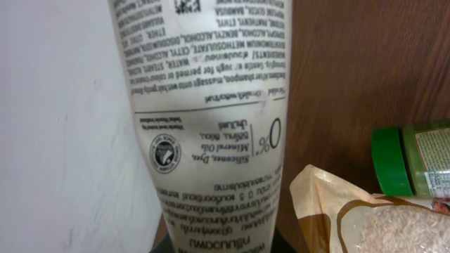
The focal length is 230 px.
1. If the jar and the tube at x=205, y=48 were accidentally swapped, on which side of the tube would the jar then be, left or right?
left
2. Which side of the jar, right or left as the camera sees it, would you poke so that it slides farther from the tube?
left
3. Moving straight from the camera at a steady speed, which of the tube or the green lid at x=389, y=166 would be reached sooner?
the tube
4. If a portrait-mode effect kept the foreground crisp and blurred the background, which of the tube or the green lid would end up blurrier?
the green lid
